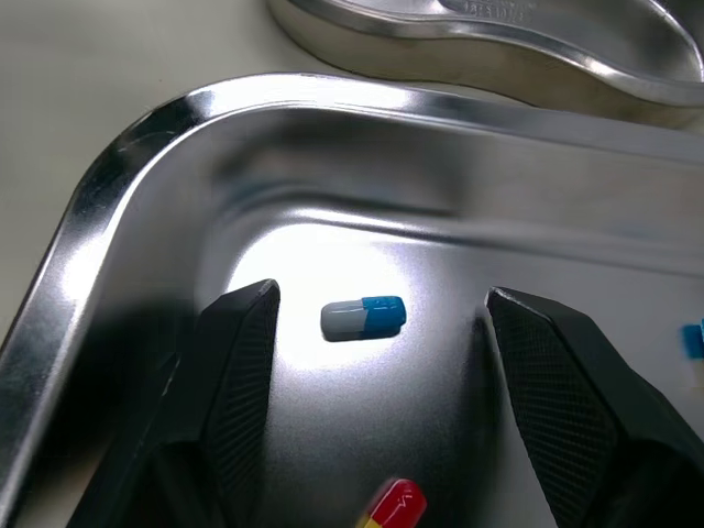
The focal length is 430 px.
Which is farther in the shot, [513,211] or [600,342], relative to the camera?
[513,211]

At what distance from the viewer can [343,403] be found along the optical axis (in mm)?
96

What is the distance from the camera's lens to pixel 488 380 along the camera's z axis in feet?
0.337

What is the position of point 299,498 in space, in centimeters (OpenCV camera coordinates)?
(-1.1, 4.8, 8.7)

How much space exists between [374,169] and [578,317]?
5.6cm

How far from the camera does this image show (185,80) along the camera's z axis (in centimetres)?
13.1

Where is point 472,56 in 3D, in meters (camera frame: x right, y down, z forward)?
(0.035, -0.061, 0.123)

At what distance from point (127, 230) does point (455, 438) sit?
82 millimetres

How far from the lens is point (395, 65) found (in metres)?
0.130

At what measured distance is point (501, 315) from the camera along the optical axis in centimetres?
10.3

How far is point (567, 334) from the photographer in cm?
7.2

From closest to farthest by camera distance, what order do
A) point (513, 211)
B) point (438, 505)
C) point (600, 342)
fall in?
1. point (600, 342)
2. point (438, 505)
3. point (513, 211)

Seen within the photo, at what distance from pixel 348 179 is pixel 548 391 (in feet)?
0.214

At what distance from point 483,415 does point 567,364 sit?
3.6 cm

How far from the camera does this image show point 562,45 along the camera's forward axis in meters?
0.119

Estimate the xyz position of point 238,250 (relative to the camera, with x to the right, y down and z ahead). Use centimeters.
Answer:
(-2.8, -0.4, 10.5)

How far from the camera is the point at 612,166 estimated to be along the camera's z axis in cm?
10.4

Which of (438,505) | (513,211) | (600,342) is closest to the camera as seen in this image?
(600,342)

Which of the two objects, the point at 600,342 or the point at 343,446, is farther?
the point at 343,446

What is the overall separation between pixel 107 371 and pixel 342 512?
0.054 meters

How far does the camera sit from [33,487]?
0.215 ft

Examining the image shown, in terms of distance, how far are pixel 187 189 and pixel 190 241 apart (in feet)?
0.038
